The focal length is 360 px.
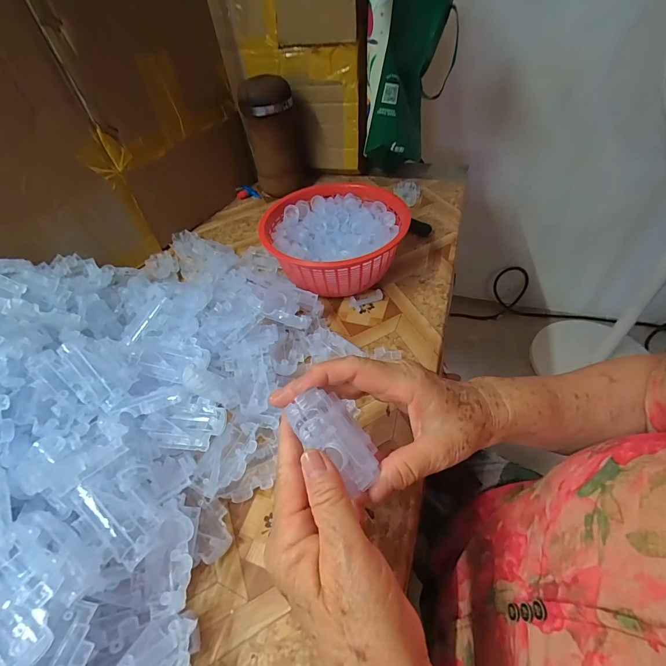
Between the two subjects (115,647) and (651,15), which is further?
(651,15)

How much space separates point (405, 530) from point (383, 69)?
0.667 m

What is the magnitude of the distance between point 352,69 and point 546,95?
0.488 metres

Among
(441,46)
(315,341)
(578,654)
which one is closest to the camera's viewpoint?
(578,654)

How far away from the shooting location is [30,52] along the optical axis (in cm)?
39.0

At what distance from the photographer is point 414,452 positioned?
9.27 inches

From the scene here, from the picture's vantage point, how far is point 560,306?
1.473m

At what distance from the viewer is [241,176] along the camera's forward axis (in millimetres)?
737

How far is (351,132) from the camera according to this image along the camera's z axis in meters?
0.710

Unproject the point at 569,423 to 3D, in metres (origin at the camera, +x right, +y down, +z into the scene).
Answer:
(0.191, 0.073, 0.294)

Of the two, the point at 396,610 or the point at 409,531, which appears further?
the point at 409,531

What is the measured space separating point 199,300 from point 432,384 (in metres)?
0.273

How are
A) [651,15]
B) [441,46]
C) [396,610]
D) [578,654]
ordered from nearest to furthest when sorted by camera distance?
[396,610], [578,654], [441,46], [651,15]

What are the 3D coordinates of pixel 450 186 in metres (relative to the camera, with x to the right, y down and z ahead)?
(0.218, -0.271, 0.672)

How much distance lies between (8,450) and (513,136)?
45.28 inches

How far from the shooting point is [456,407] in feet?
0.819

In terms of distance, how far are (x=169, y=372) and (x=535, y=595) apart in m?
0.342

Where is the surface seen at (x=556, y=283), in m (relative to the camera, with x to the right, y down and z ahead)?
(0.880, -0.195, 1.435)

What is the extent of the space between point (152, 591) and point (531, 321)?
1531mm

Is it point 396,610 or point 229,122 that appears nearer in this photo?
point 396,610

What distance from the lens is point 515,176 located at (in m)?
1.095

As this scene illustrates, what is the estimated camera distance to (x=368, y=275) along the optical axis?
0.449 m

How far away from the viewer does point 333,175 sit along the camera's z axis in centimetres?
76.6
